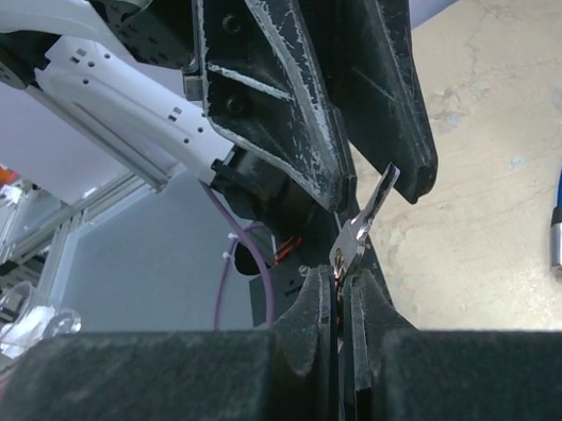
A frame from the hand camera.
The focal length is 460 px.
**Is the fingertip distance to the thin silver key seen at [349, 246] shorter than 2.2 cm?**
yes

